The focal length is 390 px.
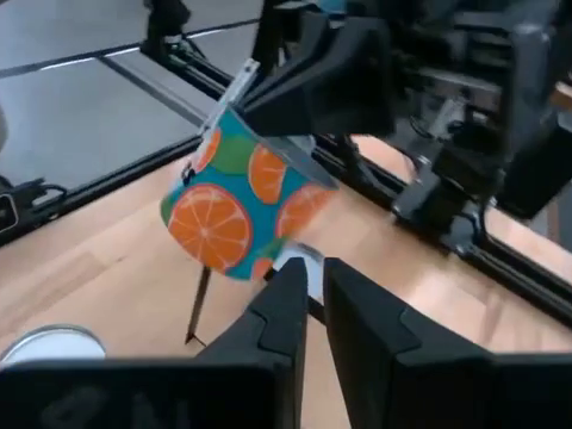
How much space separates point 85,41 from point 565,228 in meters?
3.102

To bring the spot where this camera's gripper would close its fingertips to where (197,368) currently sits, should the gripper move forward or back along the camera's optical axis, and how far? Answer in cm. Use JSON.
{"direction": "back", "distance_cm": 7.5}

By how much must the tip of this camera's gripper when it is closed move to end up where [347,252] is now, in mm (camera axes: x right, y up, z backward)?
(75, -33, -426)

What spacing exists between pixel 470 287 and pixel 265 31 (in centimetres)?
48.8

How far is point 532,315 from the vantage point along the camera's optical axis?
55.0cm

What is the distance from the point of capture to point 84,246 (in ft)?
1.389

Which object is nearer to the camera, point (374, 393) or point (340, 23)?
point (374, 393)

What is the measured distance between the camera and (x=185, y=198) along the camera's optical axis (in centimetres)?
16.8

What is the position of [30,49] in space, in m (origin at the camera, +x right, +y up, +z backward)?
(-1.422, 0.917, -2.110)

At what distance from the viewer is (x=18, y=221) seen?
405mm

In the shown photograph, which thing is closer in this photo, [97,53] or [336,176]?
[336,176]

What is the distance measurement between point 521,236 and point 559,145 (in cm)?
182.8

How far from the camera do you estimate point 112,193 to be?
492 mm

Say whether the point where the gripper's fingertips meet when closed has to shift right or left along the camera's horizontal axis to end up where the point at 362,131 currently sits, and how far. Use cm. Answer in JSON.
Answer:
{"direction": "right", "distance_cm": 3.3}

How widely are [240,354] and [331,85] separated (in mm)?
164

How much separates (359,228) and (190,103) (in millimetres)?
1879

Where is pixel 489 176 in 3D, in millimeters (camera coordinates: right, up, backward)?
(271, 50, -519)

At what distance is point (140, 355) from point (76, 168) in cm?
148.1

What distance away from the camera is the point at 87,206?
46.5cm

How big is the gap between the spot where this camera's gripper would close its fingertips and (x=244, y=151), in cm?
6.9

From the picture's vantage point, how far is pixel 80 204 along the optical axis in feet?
1.519

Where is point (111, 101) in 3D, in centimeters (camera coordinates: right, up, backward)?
(-91.2, 58.7, -199.8)

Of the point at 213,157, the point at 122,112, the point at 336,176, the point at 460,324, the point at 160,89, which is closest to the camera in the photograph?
the point at 213,157

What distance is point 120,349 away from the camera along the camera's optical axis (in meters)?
0.356

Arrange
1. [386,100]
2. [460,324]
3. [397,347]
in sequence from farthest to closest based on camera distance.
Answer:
[460,324]
[386,100]
[397,347]

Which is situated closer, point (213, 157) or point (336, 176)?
point (213, 157)

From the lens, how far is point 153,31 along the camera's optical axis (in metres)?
0.720
